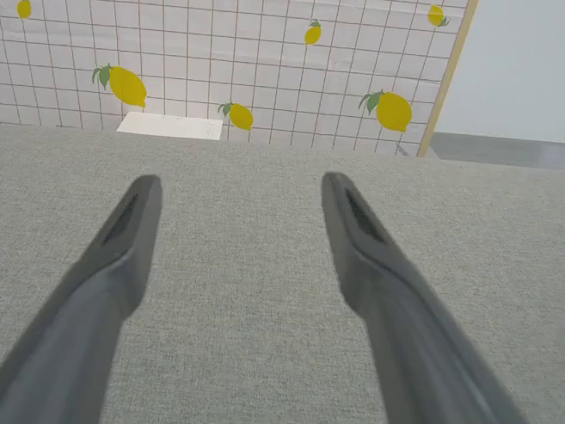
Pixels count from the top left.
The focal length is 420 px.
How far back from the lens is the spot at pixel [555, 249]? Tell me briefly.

About 34.0 cm from the camera.

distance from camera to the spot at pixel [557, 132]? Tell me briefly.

119.0 cm.

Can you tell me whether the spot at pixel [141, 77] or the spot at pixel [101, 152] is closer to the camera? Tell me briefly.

The closer one is the spot at pixel [101, 152].

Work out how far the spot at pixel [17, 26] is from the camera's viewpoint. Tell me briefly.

Somewhere near 75.0 cm.

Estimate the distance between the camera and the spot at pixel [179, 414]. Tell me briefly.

Depth: 20.1 cm.

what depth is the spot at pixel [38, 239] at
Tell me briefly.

Around 26.8 cm.

